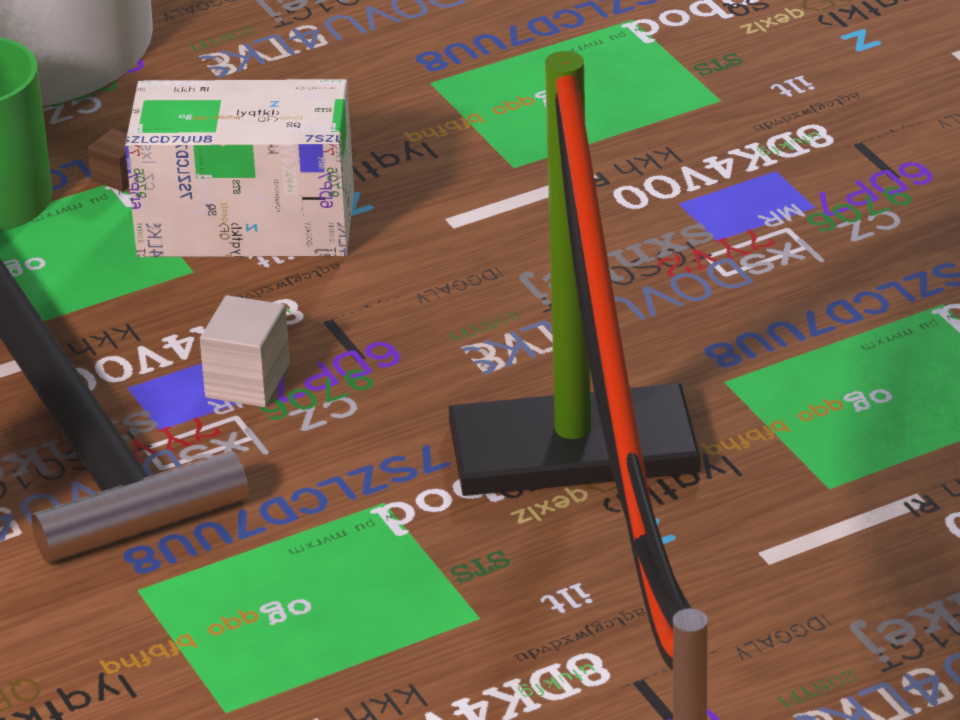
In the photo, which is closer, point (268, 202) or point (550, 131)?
point (550, 131)

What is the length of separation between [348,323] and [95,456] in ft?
0.628

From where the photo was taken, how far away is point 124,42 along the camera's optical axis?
233.9 centimetres

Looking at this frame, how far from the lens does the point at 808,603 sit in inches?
76.12

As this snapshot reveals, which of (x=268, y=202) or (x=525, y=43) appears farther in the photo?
(x=525, y=43)

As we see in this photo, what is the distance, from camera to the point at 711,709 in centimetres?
187.3

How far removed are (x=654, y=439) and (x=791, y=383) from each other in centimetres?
10.1

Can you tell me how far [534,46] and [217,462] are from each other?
0.468 m

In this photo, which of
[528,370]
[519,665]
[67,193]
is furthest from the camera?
[67,193]

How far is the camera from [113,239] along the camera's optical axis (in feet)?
7.247

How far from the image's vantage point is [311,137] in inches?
84.49

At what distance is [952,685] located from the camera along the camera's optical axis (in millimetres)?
1881

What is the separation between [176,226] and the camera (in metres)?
2.179

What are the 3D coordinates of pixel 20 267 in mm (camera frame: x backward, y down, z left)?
(-2190, -52, 261)

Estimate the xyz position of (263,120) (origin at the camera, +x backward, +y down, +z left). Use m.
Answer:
(-2.162, -0.134, 0.121)

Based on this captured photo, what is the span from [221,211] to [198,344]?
8.9 centimetres

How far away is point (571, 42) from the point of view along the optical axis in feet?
7.749
